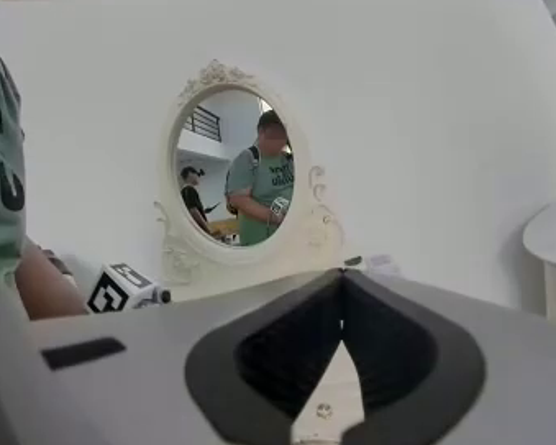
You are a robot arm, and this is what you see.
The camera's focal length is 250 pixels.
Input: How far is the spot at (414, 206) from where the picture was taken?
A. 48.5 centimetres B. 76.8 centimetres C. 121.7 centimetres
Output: B.
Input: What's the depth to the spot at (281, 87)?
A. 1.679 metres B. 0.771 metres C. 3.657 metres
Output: B.
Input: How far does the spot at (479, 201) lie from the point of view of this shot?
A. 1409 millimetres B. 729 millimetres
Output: B.
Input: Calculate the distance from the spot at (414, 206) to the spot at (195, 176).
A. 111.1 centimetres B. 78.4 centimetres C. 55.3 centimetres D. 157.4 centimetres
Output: B.
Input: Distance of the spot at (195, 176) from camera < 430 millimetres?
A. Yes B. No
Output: B.
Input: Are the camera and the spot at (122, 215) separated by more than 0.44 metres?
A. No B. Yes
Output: B.
